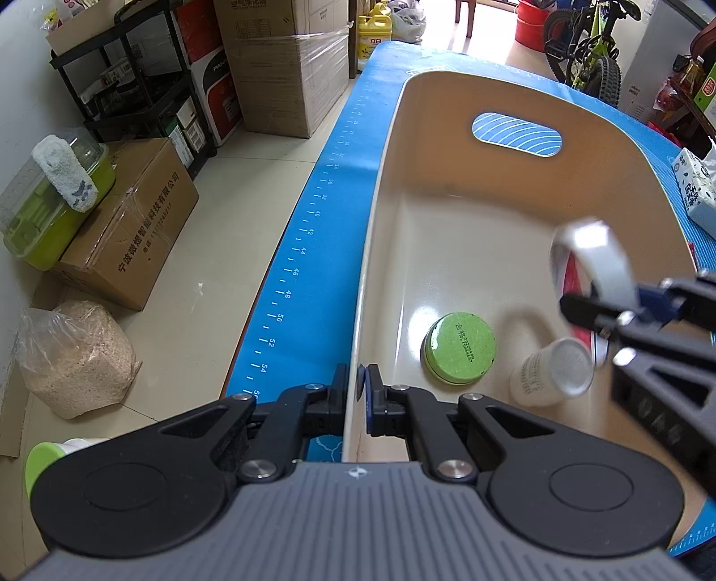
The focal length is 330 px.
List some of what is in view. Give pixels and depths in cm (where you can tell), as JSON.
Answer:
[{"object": "white bottle", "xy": [553, 371], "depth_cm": 17.1}, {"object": "beige plastic bin", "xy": [448, 188], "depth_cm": 28.4}, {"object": "green round tin", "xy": [460, 347], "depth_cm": 20.9}, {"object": "grain bag", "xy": [75, 358], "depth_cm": 50.5}, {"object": "tissue pack", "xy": [696, 192]}, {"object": "blue mat", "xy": [321, 215], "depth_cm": 28.0}]

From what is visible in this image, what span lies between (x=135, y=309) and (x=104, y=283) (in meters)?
0.148

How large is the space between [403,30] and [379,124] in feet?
4.727

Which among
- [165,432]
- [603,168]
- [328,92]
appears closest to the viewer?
[165,432]

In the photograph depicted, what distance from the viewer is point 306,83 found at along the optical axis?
0.822m

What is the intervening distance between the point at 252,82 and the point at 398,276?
90.9 centimetres

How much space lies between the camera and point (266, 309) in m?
0.241

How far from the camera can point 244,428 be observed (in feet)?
0.250

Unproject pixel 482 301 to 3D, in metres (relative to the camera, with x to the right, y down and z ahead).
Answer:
(0.095, 0.006, 0.244)

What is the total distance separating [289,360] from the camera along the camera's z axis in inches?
8.84

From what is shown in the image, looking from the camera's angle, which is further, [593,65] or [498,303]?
[593,65]

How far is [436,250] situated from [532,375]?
0.408ft

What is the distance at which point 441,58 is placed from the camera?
0.425 m

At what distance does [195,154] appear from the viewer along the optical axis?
88.8 centimetres

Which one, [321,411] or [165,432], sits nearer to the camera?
[165,432]

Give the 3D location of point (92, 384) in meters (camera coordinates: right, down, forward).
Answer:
(-0.582, 0.200, 0.539)

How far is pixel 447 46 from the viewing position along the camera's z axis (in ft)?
4.519

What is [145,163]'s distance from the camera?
644 mm
